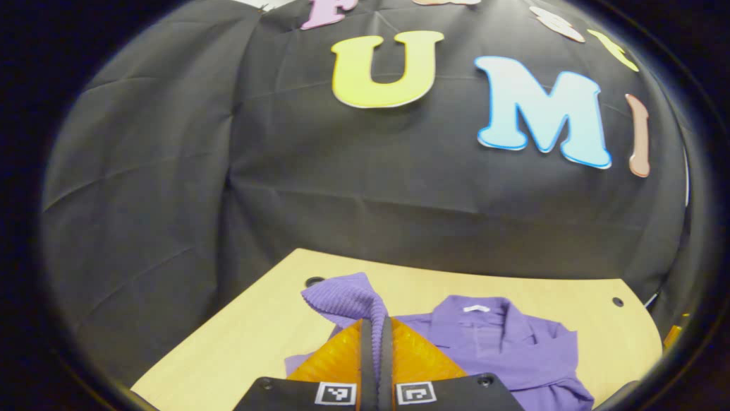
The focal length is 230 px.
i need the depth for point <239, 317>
14.5 inches
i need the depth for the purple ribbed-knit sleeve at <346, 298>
6.5 inches
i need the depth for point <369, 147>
24.1 inches
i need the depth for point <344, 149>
25.3 inches
